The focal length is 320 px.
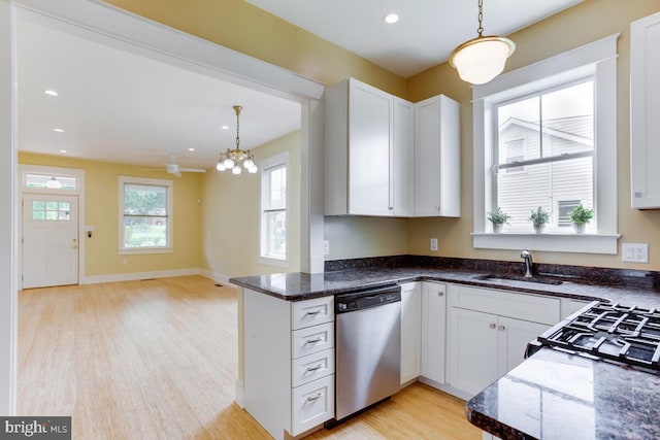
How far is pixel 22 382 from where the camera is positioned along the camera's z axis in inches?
104

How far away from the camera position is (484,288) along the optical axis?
2242 mm

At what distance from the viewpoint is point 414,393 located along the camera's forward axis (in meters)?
2.52

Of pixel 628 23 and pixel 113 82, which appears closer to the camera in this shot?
pixel 628 23

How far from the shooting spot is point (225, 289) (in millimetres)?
6629

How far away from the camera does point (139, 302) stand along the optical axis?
5.48 m

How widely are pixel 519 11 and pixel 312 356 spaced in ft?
9.36

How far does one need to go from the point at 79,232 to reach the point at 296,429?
7.43 meters

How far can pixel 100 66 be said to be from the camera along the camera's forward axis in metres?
3.02

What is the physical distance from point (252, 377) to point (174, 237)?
23.0ft

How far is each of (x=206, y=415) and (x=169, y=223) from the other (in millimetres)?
6944

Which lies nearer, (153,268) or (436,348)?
(436,348)

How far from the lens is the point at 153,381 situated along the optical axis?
272cm

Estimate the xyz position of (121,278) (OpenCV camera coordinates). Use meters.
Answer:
(-4.88, 1.38, 7.55)

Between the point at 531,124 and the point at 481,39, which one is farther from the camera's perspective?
the point at 531,124

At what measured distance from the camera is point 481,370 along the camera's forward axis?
7.38ft

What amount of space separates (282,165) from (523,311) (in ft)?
13.8

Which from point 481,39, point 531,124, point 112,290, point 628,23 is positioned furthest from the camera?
point 112,290

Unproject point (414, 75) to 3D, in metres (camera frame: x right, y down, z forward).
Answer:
(0.89, -1.53, 3.43)

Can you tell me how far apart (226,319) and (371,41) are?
12.6 feet

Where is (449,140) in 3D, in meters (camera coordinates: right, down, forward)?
(1.08, -0.72, 2.94)

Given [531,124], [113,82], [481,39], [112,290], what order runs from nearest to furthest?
[481,39]
[531,124]
[113,82]
[112,290]

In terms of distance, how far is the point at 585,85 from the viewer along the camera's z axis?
2.43 metres
